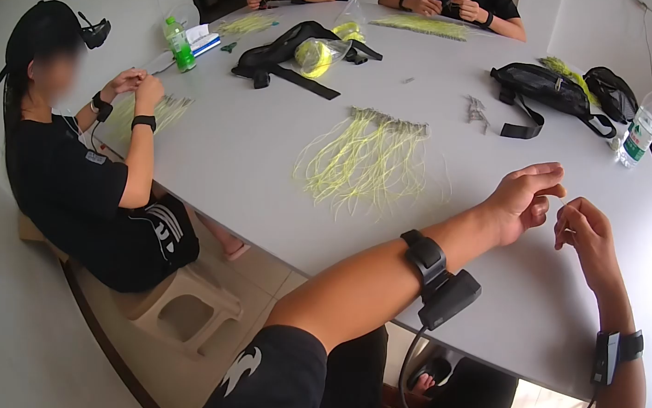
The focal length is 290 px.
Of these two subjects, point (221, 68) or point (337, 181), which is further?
point (221, 68)

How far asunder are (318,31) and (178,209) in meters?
0.653

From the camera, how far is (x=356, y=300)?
0.837 ft

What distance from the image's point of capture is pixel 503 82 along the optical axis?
0.542 m

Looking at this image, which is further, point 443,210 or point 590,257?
point 443,210

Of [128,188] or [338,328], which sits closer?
[338,328]

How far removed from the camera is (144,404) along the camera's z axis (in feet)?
2.744

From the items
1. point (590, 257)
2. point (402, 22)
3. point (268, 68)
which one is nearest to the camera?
point (590, 257)

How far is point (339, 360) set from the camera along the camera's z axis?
0.375m

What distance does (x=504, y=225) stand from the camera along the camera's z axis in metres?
0.290

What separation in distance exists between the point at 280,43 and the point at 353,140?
1.511 ft

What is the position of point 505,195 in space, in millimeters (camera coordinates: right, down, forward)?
(210, -14, 288)

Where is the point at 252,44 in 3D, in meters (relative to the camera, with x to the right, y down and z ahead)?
(-0.259, -0.552, 0.847)

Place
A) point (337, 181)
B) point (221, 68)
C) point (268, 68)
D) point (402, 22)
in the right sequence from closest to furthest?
point (337, 181)
point (268, 68)
point (221, 68)
point (402, 22)

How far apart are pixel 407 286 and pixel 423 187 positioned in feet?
0.623

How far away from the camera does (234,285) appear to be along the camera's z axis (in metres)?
1.143

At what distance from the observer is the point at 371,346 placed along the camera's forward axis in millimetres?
423

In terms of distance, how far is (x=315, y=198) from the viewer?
0.417 meters

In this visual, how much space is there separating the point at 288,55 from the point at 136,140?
44.2cm

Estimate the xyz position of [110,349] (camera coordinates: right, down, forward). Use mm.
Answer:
(-1235, 762, 1092)

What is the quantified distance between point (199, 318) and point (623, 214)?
148.8 cm

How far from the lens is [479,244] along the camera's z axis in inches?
11.42

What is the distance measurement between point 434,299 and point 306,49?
2.092 feet
